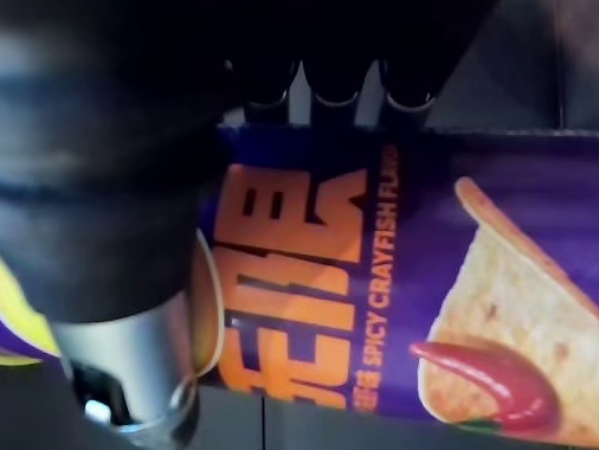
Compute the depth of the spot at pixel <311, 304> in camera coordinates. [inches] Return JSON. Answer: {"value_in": 3.1}
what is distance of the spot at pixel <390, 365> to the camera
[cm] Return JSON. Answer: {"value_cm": 7.8}
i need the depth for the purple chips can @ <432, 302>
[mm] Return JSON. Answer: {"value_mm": 77}
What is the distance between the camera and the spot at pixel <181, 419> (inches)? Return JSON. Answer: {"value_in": 2.9}
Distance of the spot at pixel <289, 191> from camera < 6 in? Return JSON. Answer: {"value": true}
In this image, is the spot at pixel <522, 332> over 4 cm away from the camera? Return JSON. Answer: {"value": true}
